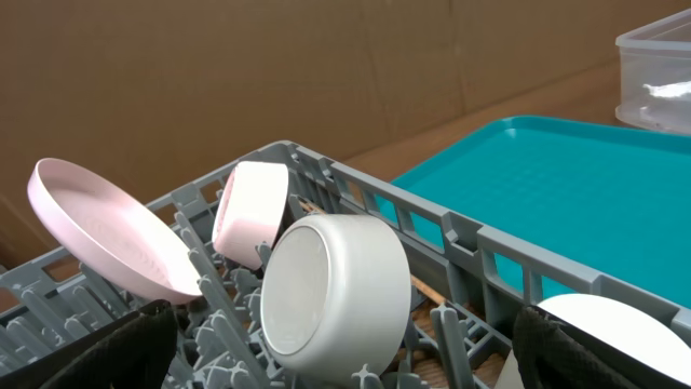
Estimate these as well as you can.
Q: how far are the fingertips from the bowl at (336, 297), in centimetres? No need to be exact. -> 10 cm.
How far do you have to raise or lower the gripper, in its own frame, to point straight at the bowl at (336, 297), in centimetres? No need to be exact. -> Down 6 cm.
